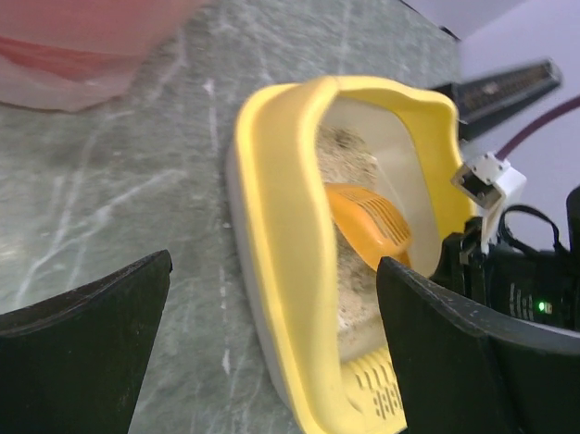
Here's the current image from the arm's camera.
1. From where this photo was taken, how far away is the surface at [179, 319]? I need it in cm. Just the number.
34.1
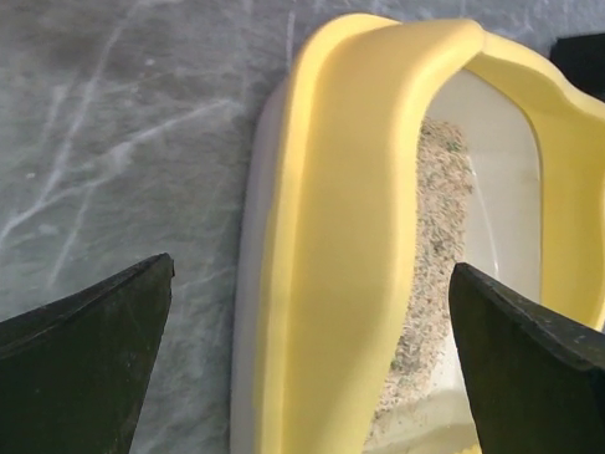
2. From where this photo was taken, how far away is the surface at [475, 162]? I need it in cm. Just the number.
44.8
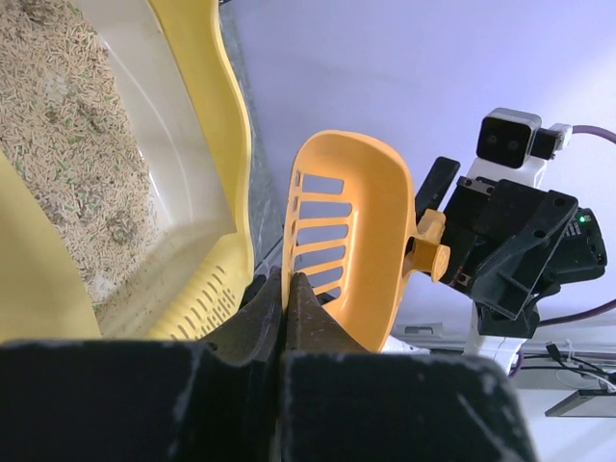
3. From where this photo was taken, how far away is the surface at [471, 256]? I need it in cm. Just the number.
31.0
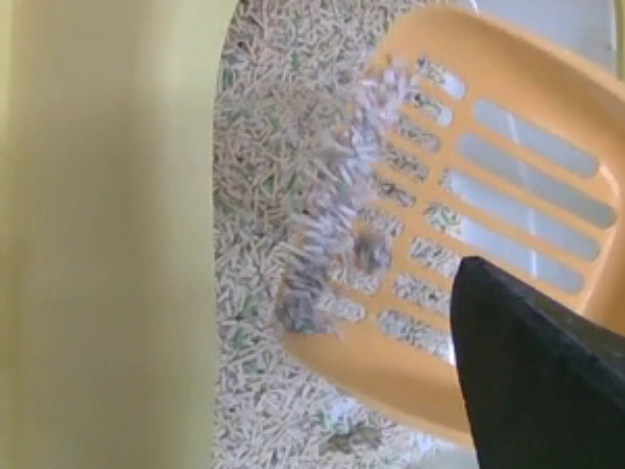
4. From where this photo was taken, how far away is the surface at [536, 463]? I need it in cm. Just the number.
10.9
